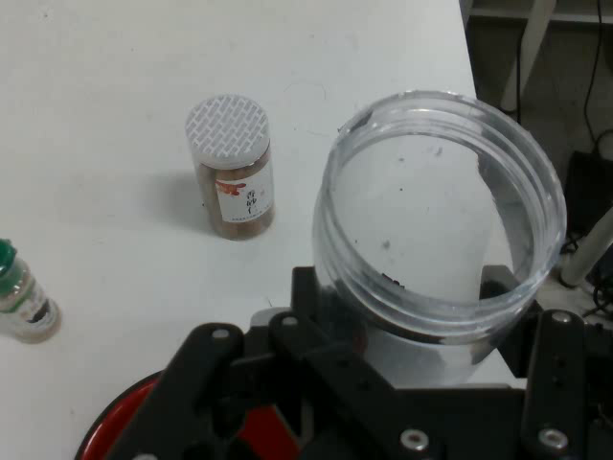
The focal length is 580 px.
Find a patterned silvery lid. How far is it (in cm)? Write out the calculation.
Pixel: (226, 126)
Edges: (186, 132), (267, 132)
Size in the image = 267 − 186 = 81 px
True size ≈ 6.1 cm
Depth = focal length × true size / size in the image = 580 × 6.1 / 81 = 43.7 cm
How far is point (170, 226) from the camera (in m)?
0.533
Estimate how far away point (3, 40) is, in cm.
66.8
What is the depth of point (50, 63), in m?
0.648
